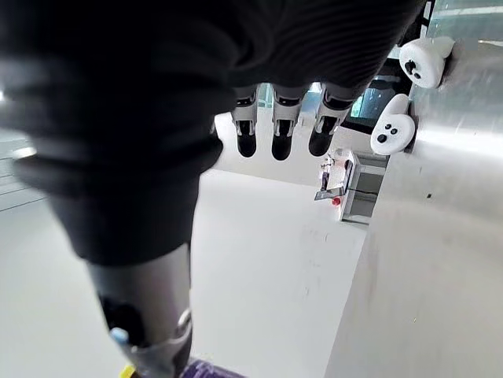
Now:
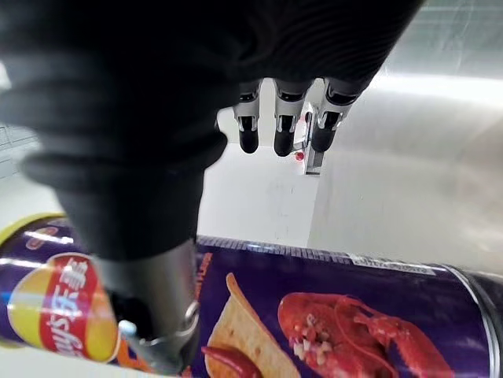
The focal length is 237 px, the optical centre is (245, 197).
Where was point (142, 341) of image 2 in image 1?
on the gripper
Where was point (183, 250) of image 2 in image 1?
on the gripper
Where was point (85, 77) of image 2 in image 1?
on the gripper
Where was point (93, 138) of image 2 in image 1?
on the gripper
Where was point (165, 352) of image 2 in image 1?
on the gripper
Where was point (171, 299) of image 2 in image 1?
on the gripper
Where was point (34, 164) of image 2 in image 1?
on the gripper
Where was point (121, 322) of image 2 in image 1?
on the gripper
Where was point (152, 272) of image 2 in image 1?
on the gripper
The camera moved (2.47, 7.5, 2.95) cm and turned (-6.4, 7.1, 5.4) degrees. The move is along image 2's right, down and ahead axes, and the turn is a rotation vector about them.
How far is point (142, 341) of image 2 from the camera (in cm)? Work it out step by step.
In image 1: it moves with the camera, so can't triangulate
Depth ≈ 7.0 cm
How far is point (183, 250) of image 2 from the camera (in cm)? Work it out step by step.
In image 1: it moves with the camera, so can't triangulate
Depth ≈ 6.6 cm
